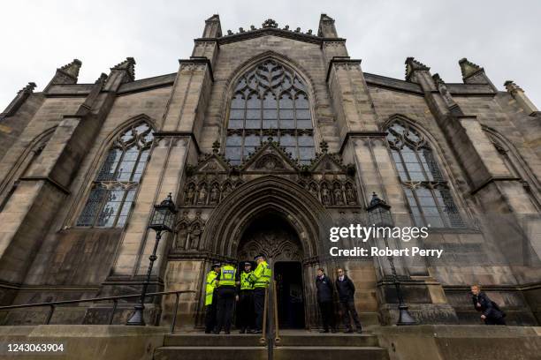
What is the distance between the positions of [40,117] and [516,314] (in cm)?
2176

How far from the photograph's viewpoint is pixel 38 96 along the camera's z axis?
1373cm

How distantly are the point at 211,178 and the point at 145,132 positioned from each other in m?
5.53

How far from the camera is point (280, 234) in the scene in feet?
30.5

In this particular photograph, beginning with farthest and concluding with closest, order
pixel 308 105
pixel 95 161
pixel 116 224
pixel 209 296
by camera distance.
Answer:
pixel 308 105
pixel 95 161
pixel 116 224
pixel 209 296

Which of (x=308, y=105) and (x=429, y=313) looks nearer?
(x=429, y=313)

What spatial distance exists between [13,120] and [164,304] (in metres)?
13.2

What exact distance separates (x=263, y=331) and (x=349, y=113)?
30.2 ft

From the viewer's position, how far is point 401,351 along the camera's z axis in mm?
4055

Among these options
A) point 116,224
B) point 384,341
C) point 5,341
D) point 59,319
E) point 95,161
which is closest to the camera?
point 5,341

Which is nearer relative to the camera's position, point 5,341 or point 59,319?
point 5,341

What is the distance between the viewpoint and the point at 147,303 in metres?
6.36

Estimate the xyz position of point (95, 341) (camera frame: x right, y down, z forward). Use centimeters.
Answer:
(-247, 228, 347)

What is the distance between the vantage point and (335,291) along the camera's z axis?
7148 millimetres

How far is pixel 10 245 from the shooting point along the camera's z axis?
7625 millimetres

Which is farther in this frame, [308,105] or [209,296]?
[308,105]

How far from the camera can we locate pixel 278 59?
597 inches

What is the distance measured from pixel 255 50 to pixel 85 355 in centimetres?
1614

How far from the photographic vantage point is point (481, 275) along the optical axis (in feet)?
26.8

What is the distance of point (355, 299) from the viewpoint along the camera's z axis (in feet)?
22.4

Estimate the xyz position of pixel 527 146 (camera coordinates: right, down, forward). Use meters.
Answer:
(12.64, -1.67, 12.09)

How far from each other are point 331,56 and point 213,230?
11986 millimetres

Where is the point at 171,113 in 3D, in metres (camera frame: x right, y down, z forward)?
(-4.25, -2.85, 10.50)
